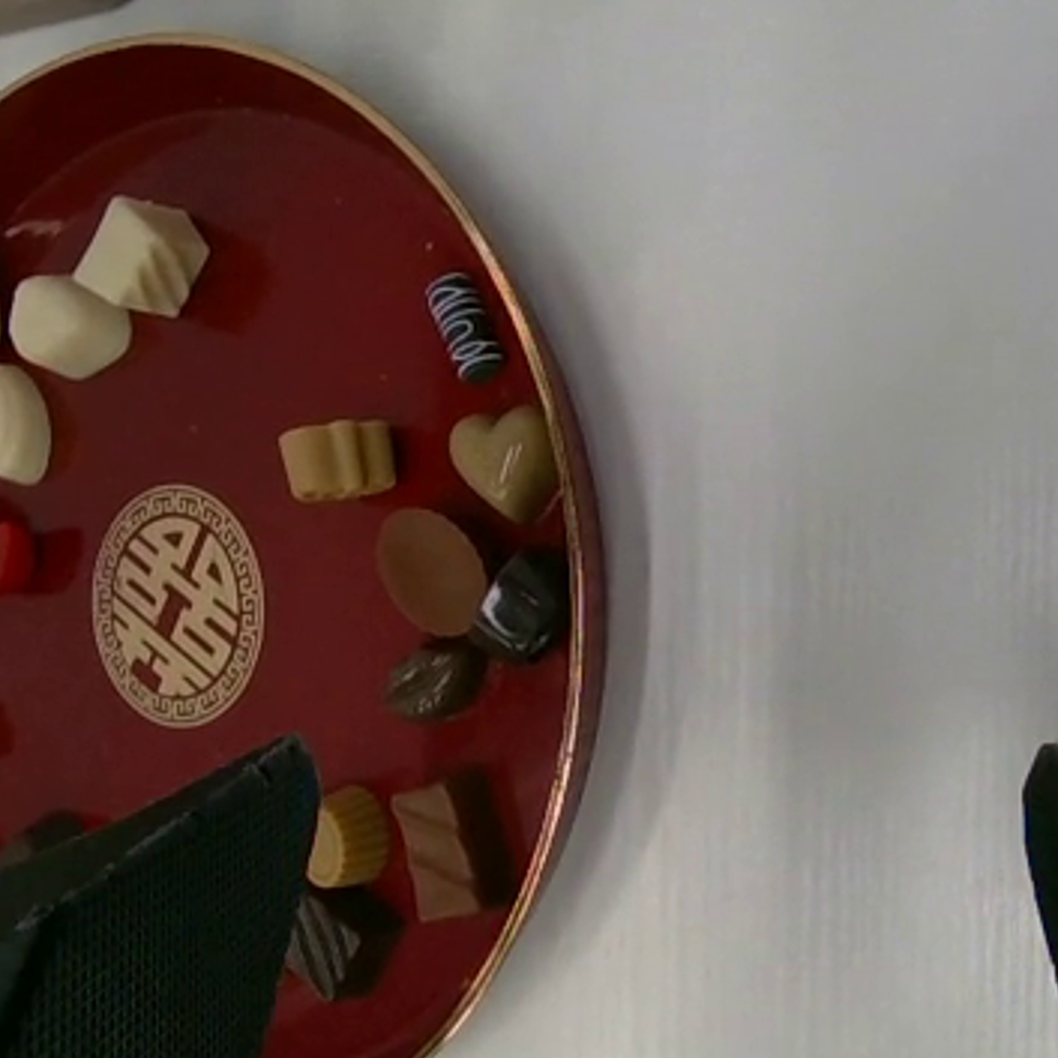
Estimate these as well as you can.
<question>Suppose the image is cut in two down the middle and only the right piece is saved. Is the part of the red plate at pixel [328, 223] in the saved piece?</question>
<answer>No.</answer>
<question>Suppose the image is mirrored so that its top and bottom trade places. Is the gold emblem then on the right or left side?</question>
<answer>Left.</answer>
